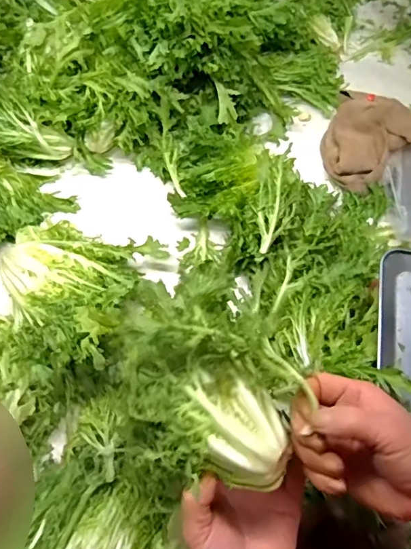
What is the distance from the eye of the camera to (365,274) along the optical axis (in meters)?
0.59

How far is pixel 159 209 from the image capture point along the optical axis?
0.73 meters

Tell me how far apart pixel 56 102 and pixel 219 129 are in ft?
0.84

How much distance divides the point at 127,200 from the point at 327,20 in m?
0.54

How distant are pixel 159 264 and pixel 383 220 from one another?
0.35 meters

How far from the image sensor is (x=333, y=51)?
0.83 m

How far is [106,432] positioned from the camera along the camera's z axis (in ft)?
1.83

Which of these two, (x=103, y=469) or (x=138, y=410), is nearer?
(x=138, y=410)

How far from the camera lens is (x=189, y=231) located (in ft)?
2.31

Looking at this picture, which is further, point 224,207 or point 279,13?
point 279,13

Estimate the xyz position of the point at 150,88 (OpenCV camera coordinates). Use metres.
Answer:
(-0.084, -0.291, 0.687)

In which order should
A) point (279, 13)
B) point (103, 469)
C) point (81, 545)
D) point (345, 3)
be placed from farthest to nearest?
point (345, 3) → point (279, 13) → point (103, 469) → point (81, 545)

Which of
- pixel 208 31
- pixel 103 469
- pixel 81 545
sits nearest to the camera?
pixel 81 545

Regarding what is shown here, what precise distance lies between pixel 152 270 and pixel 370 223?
13.41 inches

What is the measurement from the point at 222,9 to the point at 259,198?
0.35 metres

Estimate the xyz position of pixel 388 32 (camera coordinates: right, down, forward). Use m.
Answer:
(0.371, -0.489, 0.847)

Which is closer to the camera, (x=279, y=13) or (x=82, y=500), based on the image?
(x=82, y=500)

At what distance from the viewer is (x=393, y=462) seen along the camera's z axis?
32.0cm

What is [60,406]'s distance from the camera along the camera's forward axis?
567 millimetres

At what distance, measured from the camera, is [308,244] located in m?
0.61

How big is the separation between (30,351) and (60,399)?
68 millimetres

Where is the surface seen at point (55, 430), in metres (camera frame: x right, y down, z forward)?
(-0.184, 0.189, 0.600)

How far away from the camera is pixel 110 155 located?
76.2 centimetres
